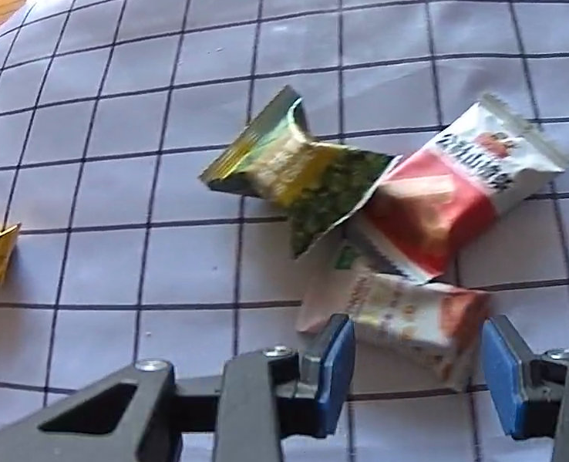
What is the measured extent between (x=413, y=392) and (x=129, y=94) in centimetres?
19.3

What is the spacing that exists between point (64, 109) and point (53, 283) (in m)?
0.095

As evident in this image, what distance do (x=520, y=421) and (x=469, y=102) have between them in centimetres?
17.0

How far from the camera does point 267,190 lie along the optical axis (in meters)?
0.207

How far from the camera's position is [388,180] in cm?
21.6

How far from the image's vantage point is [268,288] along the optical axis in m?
0.218

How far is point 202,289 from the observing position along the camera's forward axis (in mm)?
224

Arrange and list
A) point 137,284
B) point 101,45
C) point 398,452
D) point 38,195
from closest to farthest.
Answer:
point 398,452 → point 137,284 → point 38,195 → point 101,45

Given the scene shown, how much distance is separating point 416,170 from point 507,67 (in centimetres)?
7.1

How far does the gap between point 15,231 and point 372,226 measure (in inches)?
6.30

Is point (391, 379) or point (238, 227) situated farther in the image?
point (238, 227)

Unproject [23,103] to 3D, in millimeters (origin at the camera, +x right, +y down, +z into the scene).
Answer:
(-149, -66, 294)

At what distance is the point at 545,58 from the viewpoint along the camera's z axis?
0.759 feet

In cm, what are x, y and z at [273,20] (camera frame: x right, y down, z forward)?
(-0.8, -10.3, 27.3)

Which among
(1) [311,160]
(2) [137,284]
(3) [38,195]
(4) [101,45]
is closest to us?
(1) [311,160]

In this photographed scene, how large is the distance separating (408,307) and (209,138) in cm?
11.9

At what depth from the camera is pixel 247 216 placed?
234 mm

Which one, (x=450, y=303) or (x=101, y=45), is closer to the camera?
(x=450, y=303)

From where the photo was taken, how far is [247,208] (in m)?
0.235

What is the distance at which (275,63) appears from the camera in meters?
0.262

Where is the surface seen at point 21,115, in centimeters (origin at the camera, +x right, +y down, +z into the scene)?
(-14.9, -5.9, 29.1)

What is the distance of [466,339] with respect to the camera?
18.3 cm

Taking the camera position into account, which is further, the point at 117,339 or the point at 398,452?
the point at 117,339
